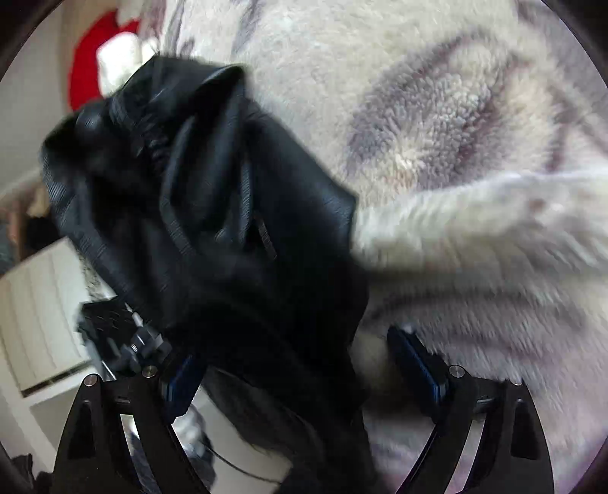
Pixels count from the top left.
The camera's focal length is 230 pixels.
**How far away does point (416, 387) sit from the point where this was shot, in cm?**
Around 7.3 cm.

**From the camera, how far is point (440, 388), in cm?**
Around 6.0 cm.

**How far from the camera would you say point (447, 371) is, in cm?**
Around 6.6 cm.

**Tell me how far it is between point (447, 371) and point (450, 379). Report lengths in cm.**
Around 0.5 cm.

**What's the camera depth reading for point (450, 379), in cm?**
Around 6.2 cm.

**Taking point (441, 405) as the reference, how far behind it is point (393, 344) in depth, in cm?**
Around 3.9 cm.

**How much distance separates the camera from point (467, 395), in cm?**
Around 5.2 cm.

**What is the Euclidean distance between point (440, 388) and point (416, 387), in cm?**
Around 1.5 cm.

